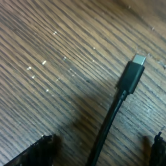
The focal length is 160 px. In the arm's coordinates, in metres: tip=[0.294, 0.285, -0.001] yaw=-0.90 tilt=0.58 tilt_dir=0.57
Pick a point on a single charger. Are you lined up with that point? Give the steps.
Single charger: at (134, 73)
Where the gripper would land: (104, 143)
Offset right in the picture ≈ 0.020 m
Offset up in the picture ≈ 0.046 m
Picture right, in the arm's axes = (cos(yaw), sin(yaw)) = (cos(-0.90), sin(-0.90)) = (0.622, -0.783)
Picture up, in the arm's axes = (-sin(yaw), cos(yaw)) = (0.783, 0.622)
Move = offset right × picture right + offset up × picture up = 0.020 × (0.622, -0.783) + 0.046 × (0.783, 0.622) = (0.048, 0.013) m
Goal = tip + move = (0.294, 0.285) + (0.048, 0.013) = (0.342, 0.298) m
Length of the move = √(0.048² + 0.013²) = 0.050 m
Lined up (within 0.02 m)? 0.050 ≥ 0.02, so no
